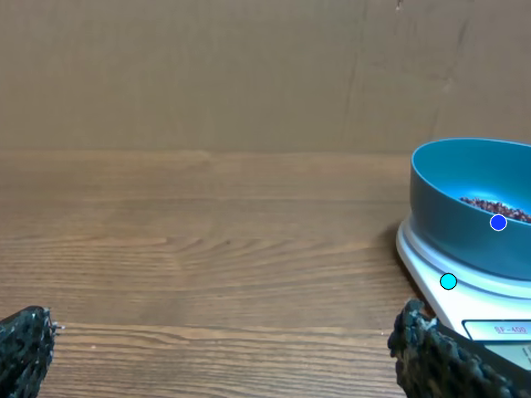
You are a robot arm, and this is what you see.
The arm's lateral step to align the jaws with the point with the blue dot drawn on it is 195 millimetres right.
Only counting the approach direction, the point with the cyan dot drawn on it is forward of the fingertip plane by 176 millimetres.
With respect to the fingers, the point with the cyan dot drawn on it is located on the right.
